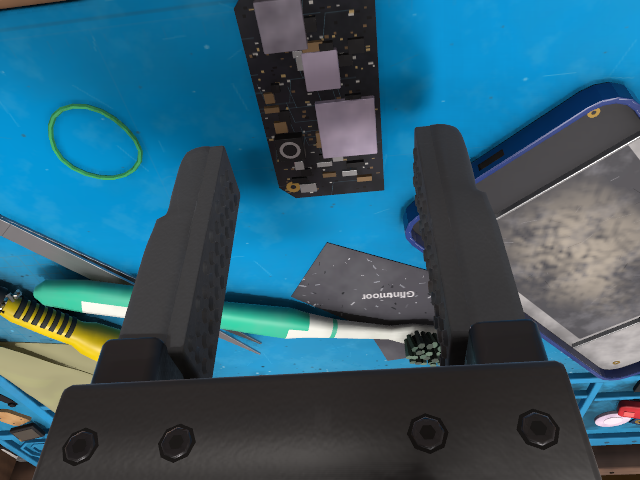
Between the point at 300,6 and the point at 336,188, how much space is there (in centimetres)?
6.0

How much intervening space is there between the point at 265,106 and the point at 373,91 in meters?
0.030

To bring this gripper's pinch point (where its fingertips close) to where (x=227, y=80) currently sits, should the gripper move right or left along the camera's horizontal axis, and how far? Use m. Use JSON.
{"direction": "left", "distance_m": 0.025}

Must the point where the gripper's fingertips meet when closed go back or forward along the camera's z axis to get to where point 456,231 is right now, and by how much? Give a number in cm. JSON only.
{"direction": "back", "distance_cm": 3.2}

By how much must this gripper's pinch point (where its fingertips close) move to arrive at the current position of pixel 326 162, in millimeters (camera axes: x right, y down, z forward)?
(1, -4, 29)

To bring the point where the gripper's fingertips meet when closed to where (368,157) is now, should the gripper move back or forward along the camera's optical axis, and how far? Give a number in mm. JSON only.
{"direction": "forward", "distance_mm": 29}

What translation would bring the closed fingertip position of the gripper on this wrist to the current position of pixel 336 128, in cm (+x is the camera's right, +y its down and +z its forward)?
(0.4, -1.2, 1.9)

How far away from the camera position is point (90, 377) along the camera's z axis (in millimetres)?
264

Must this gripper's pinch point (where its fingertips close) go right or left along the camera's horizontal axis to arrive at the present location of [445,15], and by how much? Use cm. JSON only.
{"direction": "right", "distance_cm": 3.0}

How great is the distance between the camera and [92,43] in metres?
0.132

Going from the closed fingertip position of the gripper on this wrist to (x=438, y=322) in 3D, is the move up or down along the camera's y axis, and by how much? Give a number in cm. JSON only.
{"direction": "down", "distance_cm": 3.4}

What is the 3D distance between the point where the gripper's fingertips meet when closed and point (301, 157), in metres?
0.027

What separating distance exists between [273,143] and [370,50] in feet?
0.129

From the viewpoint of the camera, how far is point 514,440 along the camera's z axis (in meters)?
0.062

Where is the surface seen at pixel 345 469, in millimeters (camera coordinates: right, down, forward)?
(3, 27, 63)

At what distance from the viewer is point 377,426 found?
0.215 ft

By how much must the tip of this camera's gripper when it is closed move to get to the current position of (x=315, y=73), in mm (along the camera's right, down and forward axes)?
(-2, -24, 6)

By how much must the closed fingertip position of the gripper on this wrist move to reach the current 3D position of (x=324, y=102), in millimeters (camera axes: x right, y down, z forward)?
(1, -18, 13)

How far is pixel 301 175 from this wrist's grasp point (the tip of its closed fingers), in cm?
3.5

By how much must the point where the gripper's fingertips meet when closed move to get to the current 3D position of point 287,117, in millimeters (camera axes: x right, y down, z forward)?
(-9, -15, 18)
